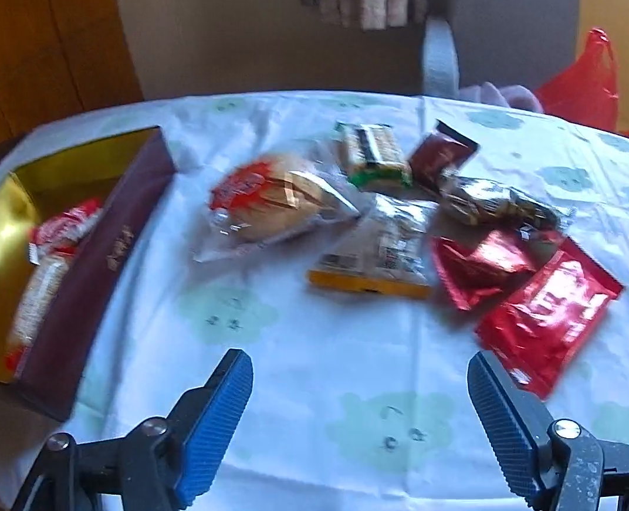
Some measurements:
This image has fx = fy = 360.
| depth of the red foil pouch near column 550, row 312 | 19 centimetres |
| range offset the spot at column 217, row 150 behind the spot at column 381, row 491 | 23 centimetres |
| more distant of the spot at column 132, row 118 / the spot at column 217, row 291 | the spot at column 132, row 118 |
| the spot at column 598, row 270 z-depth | 20 centimetres |
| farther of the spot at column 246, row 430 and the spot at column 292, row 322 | the spot at column 292, row 322 |
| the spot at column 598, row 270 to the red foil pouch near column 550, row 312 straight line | 7 centimetres |
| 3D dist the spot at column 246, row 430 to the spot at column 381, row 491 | 8 centimetres |
